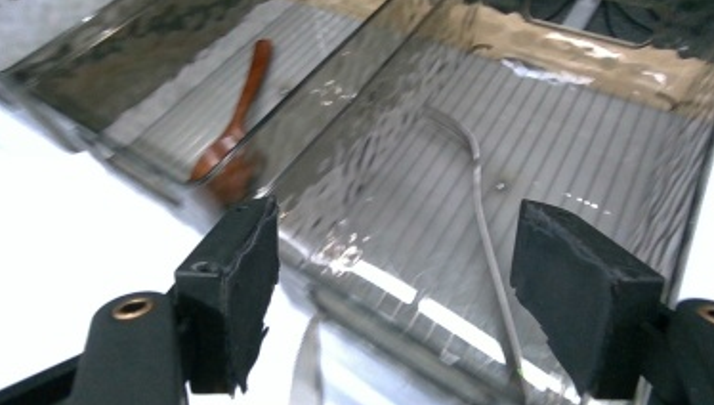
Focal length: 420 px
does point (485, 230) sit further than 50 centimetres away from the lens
no
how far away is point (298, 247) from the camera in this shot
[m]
0.228 metres
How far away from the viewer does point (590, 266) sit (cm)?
7.3 centimetres
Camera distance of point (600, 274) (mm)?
70 millimetres
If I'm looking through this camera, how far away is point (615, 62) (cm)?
28.3 centimetres
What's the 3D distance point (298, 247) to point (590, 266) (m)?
0.172 metres
